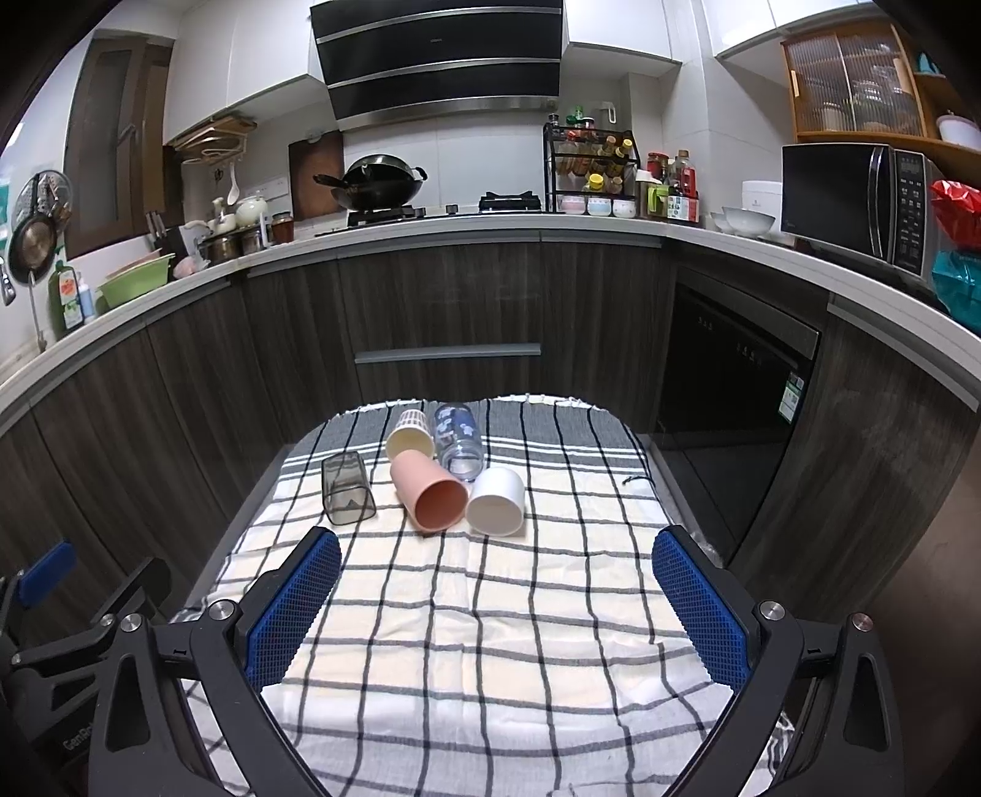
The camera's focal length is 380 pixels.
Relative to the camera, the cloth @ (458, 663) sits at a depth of 29.2 centimeters.
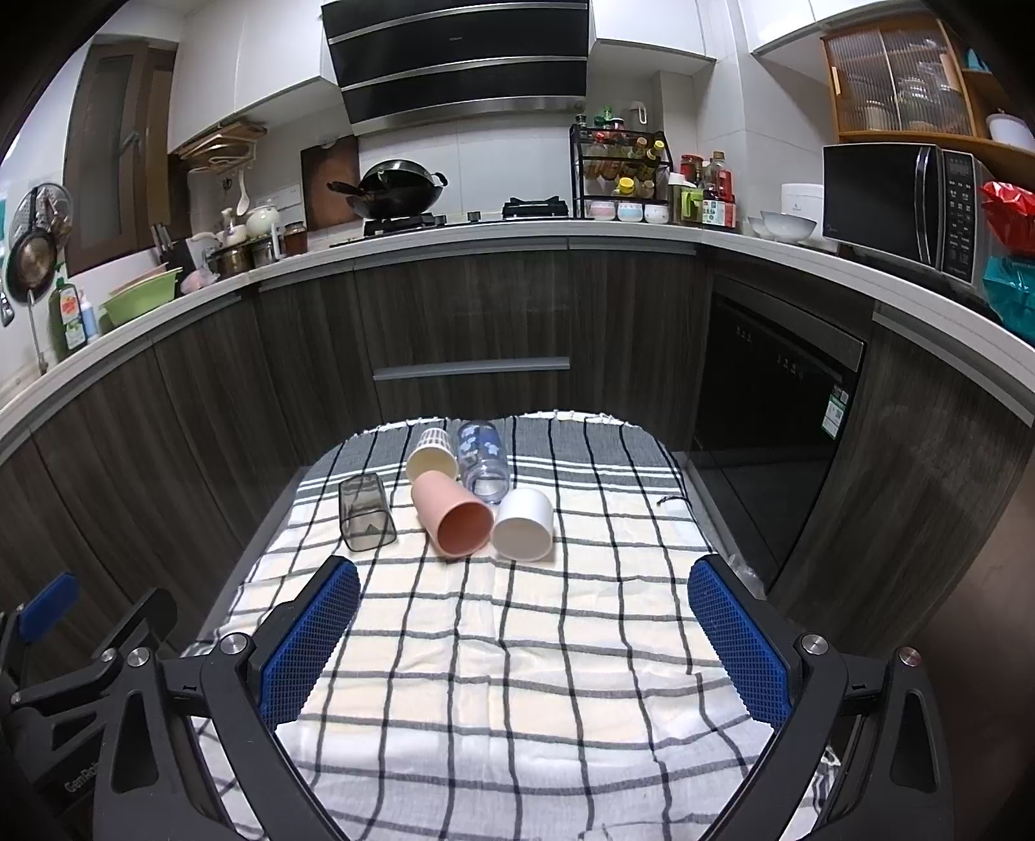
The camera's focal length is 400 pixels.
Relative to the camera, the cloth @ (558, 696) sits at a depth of 29.0 centimeters.
